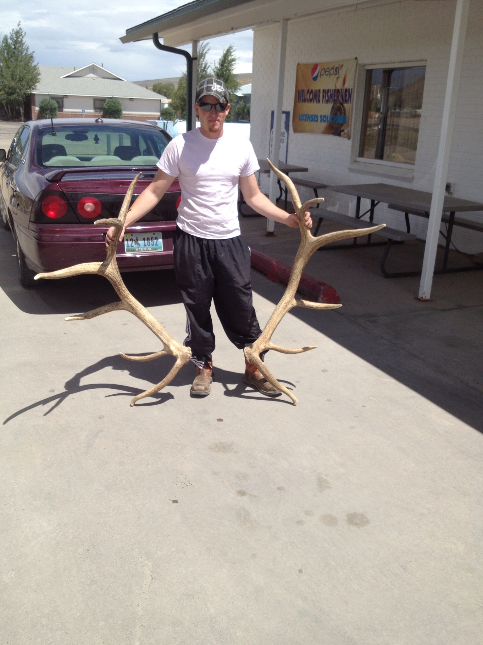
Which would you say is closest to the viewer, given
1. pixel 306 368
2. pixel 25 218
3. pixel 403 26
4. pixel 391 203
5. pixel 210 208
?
pixel 210 208

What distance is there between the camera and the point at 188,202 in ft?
12.4

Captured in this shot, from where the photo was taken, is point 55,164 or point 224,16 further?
point 224,16

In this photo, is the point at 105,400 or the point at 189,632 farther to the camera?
the point at 105,400

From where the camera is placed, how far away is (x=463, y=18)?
5.37 m

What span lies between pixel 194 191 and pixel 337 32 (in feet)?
26.3

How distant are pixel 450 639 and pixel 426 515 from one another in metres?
0.74

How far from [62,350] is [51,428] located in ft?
4.14

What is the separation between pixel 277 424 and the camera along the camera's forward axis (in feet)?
12.2

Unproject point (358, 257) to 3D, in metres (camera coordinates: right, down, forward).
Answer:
(1.56, -0.87, 8.18)

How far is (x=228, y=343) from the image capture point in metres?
5.09

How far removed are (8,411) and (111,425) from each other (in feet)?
2.20

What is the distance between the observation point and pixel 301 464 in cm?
331

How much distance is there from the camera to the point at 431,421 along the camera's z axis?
12.5 ft

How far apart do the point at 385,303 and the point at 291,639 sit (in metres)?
4.33

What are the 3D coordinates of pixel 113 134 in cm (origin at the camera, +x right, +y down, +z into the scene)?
(-133, -196, 642)

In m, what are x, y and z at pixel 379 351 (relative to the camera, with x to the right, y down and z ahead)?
(1.10, 0.23, 4.92)

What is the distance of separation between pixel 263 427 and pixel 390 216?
21.9 feet

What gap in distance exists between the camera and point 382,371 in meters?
4.54

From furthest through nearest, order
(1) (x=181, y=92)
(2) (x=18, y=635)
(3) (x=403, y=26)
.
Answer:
1. (1) (x=181, y=92)
2. (3) (x=403, y=26)
3. (2) (x=18, y=635)

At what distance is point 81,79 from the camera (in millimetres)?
71125

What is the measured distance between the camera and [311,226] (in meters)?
3.77

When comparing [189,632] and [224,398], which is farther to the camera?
[224,398]
